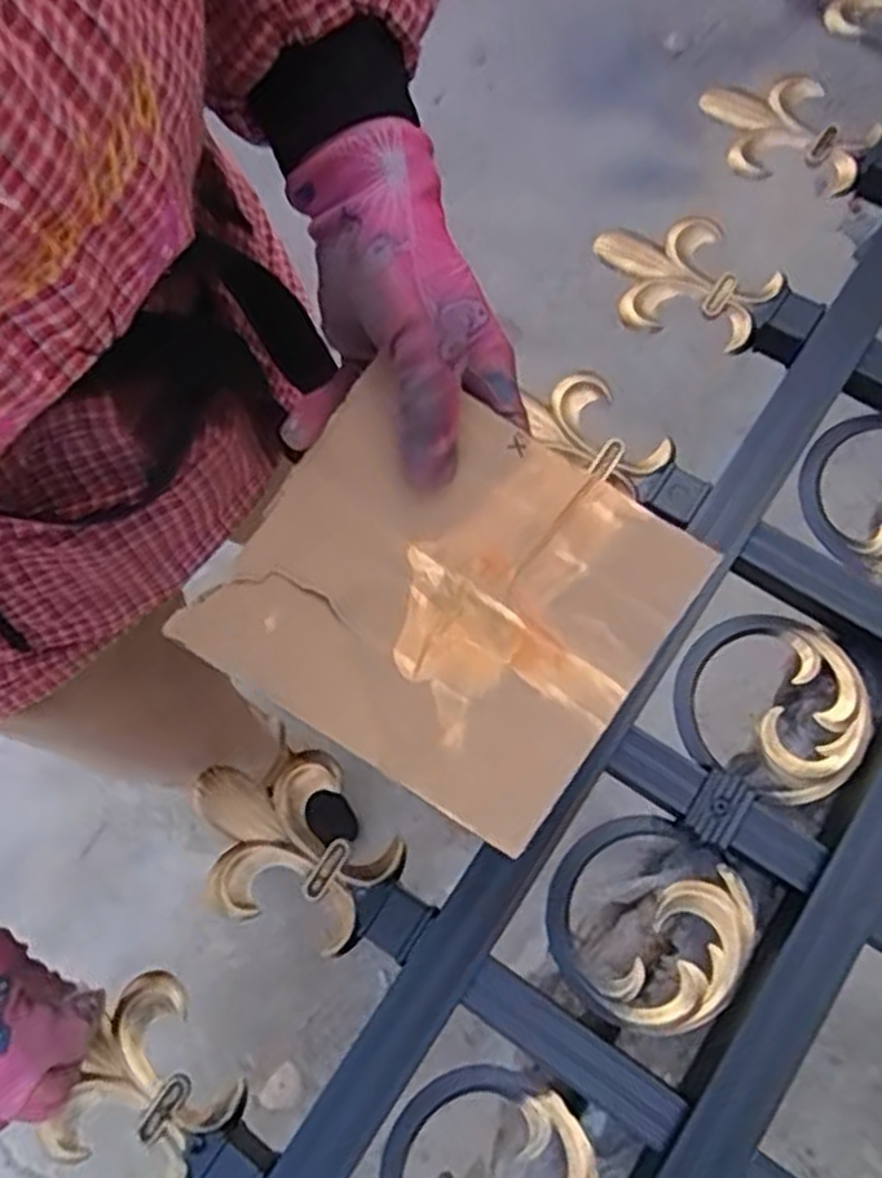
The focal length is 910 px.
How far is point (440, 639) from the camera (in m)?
0.333
